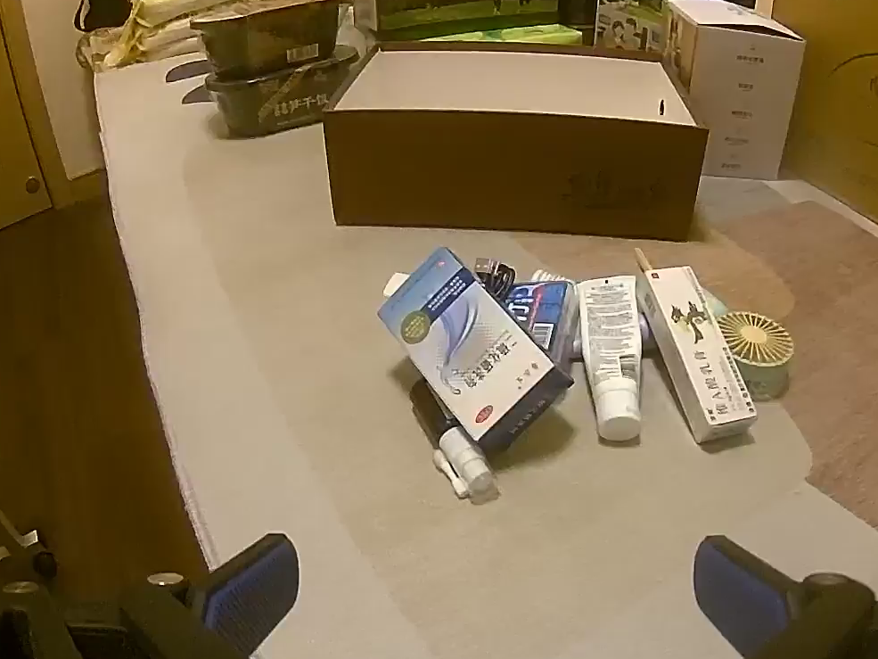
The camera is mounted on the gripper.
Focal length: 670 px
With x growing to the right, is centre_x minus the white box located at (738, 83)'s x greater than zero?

no

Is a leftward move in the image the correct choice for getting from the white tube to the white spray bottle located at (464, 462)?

yes

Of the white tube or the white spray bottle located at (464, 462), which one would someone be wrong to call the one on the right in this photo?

the white spray bottle

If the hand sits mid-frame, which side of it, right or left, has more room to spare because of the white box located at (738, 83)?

left

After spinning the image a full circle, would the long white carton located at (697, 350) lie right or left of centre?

right

